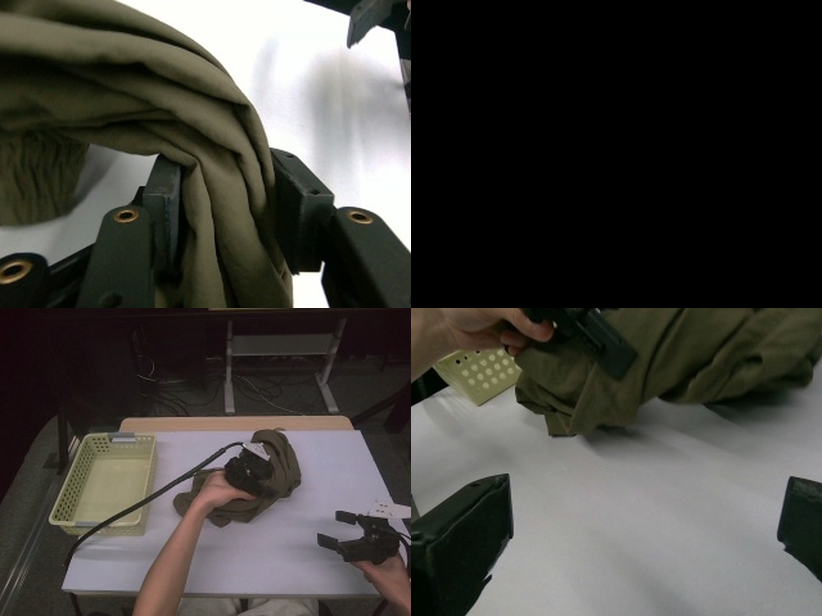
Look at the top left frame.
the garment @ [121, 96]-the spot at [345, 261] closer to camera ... The spot at [345, 261]
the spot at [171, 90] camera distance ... 3.3 in
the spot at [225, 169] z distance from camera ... 3.4 in
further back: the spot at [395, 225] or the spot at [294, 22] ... The spot at [294, 22]
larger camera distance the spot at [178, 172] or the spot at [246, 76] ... The spot at [246, 76]
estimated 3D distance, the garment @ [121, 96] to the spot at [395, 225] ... 9.7 in
